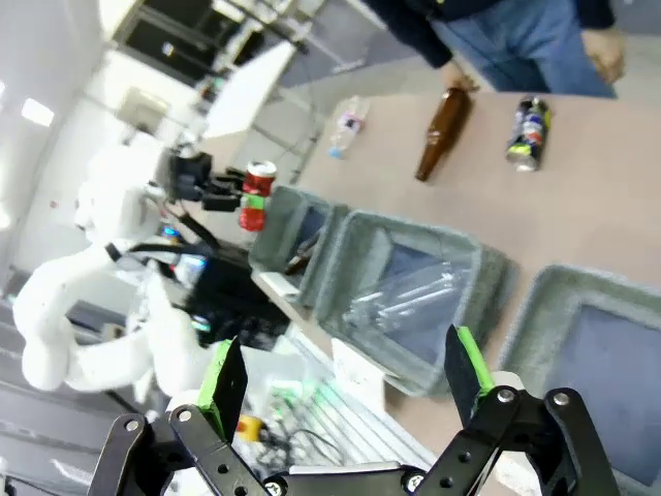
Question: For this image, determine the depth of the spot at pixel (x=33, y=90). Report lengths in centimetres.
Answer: ~292 cm

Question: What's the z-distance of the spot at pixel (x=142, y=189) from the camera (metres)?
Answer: ~0.62 m

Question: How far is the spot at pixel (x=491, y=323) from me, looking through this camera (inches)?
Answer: ~19 in

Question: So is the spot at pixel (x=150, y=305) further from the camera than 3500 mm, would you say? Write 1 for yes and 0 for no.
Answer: 0

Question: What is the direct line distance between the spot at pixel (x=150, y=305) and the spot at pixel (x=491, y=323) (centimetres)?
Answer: ~214 cm

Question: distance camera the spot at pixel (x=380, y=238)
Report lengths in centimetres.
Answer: ~69 cm

